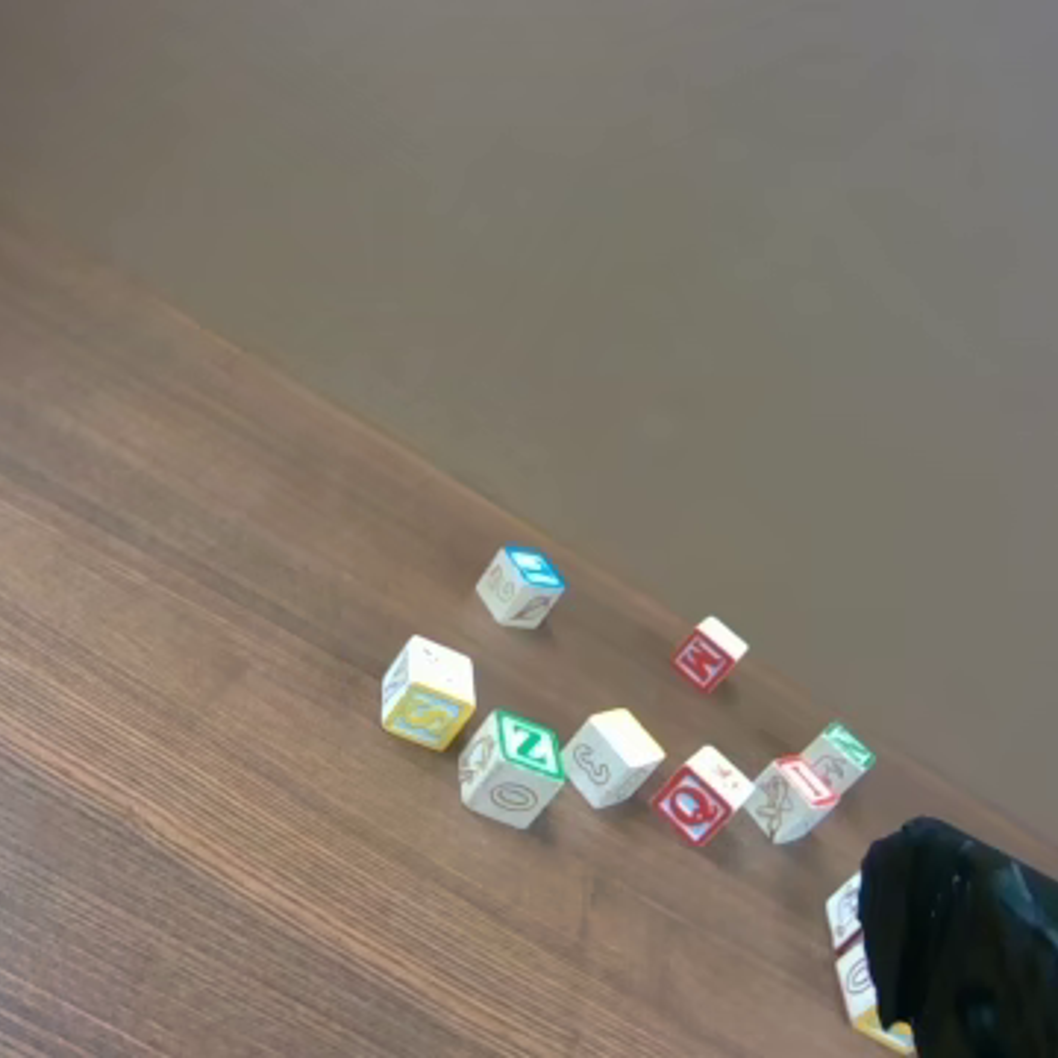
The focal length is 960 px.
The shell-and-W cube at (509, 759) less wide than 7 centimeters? yes
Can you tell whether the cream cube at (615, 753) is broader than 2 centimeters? yes
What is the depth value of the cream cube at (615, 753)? around 41.6 centimeters
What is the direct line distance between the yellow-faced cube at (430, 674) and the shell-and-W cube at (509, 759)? around 4.8 centimeters
